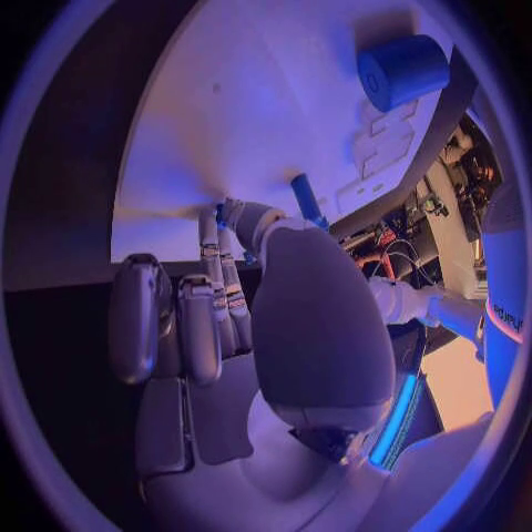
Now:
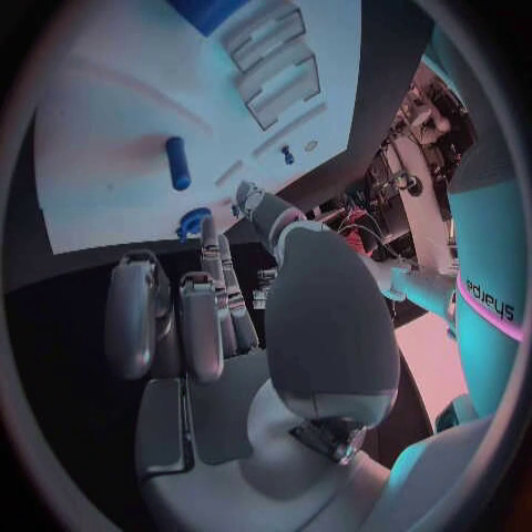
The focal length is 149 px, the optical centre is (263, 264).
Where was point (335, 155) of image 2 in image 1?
[388, 191]
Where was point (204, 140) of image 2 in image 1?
[312, 178]
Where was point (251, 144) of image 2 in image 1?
[340, 186]
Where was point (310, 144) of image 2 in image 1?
[378, 186]
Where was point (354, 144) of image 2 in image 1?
[404, 182]
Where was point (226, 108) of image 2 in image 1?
[340, 155]
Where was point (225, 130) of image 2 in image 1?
[330, 172]
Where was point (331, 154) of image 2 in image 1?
[386, 191]
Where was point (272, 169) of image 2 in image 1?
[342, 205]
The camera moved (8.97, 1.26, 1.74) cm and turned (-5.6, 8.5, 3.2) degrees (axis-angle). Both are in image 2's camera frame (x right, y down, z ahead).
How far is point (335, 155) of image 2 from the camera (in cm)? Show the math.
In image 1: (388, 191)
Lens distortion: too large to triangulate
Depth by eye ≈ 27.7 cm
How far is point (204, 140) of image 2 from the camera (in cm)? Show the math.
In image 1: (312, 178)
Lens distortion: too large to triangulate
Depth by eye ≈ 13.0 cm
